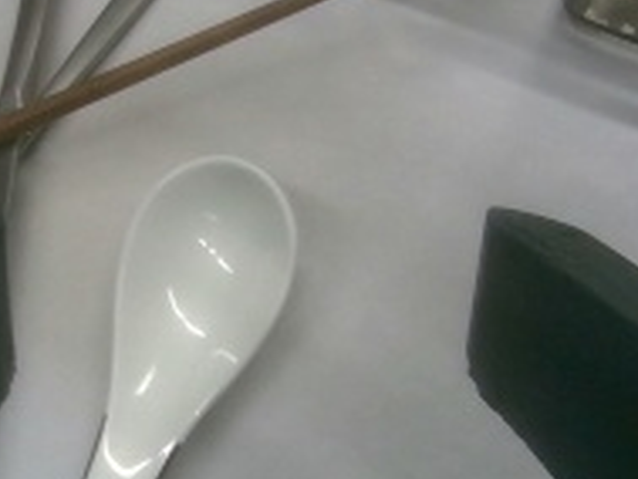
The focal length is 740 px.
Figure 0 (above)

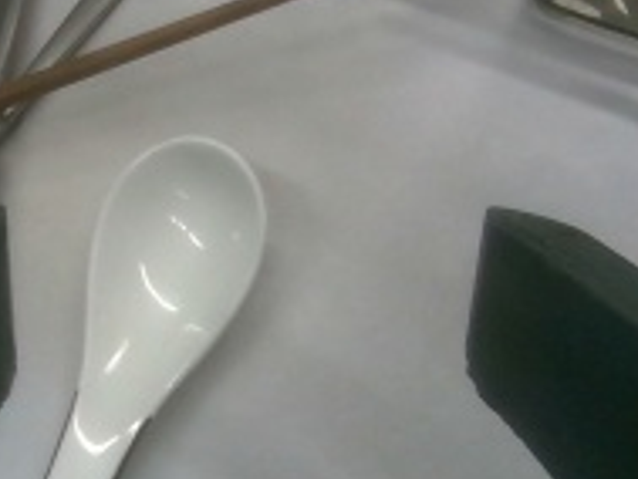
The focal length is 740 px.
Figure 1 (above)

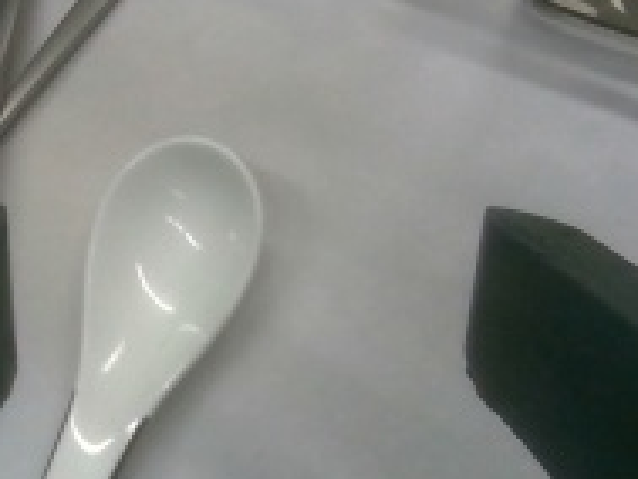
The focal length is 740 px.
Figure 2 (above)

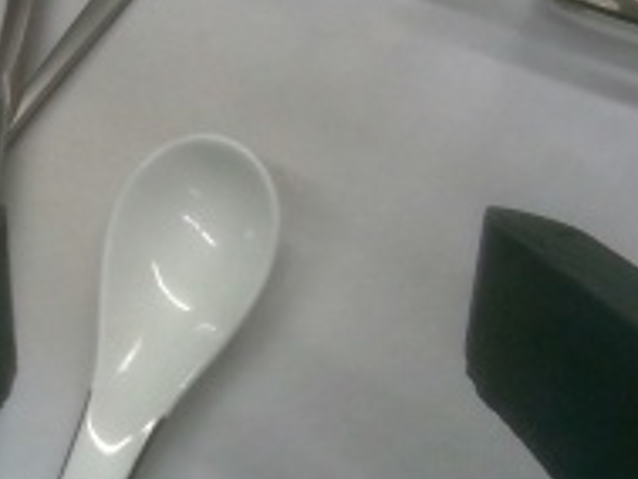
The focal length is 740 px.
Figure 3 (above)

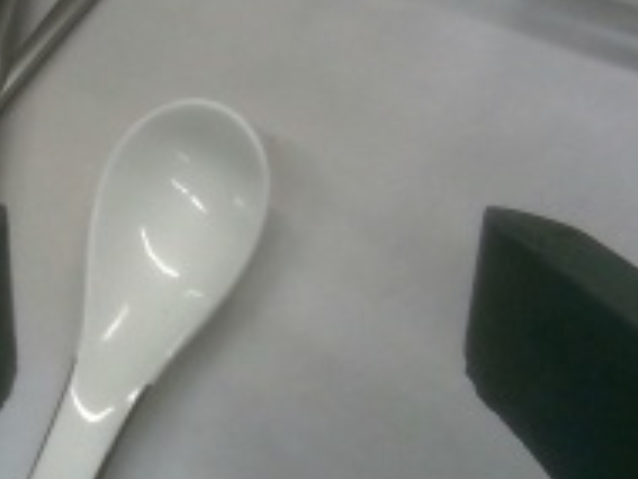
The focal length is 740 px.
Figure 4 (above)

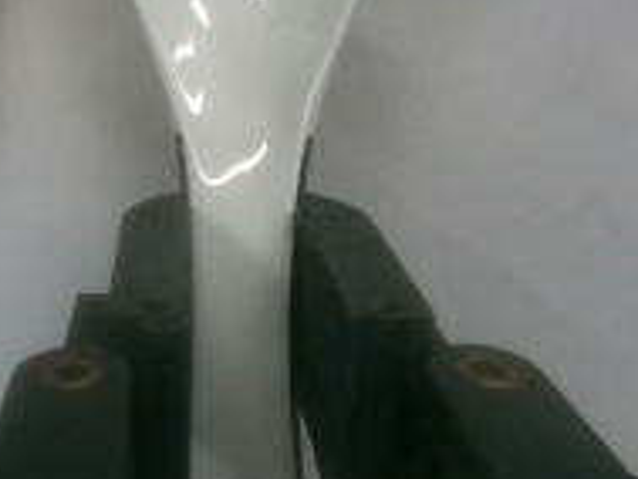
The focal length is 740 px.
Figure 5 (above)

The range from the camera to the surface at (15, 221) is 122 millimeters.
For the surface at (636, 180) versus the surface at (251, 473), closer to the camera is the surface at (251, 473).
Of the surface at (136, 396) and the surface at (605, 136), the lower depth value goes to the surface at (136, 396).
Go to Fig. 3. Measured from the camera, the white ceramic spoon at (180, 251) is 175 millimeters away.
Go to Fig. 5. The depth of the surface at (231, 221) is 82 millimeters.
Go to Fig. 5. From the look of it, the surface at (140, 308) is 66 millimeters from the camera.
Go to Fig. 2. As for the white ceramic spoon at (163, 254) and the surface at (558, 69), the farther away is the surface at (558, 69).
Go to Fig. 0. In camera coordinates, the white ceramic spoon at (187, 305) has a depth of 173 millimeters.
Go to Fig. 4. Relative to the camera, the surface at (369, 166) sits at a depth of 193 millimeters.
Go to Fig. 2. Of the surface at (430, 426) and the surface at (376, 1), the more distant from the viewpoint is the surface at (376, 1).
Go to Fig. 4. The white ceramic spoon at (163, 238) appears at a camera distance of 169 millimeters.
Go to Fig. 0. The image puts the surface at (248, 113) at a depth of 216 millimeters.
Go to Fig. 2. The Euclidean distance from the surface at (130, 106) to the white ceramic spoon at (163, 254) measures 63 millimeters.
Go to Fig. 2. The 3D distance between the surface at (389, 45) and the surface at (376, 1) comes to 19 millimeters.
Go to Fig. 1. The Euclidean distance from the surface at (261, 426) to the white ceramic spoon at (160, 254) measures 46 millimeters.
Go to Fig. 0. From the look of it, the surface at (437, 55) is 228 millimeters from the camera.
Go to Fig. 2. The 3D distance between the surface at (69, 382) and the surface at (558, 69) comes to 161 millimeters.
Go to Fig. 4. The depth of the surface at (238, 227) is 168 millimeters.
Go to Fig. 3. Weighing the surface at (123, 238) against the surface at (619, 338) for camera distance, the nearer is the surface at (619, 338).
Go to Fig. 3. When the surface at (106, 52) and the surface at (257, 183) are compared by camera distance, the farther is the surface at (106, 52).
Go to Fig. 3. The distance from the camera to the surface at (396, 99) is 216 millimeters.
